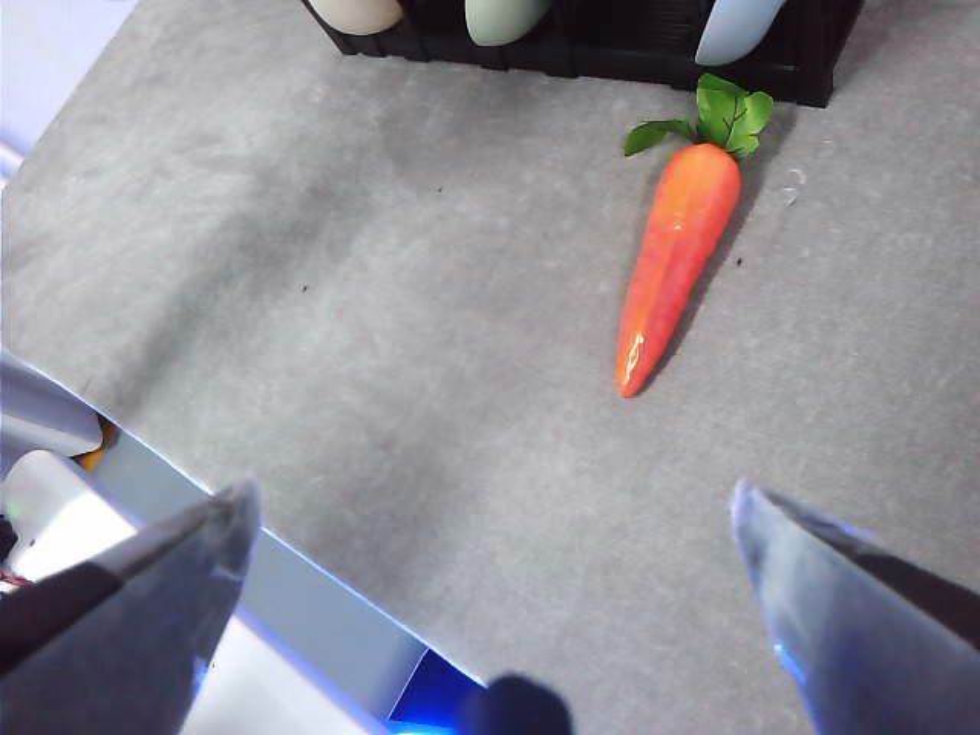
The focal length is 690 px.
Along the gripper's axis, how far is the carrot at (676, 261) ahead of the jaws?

Approx. 242 mm.

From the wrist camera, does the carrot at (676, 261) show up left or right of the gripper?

Right.

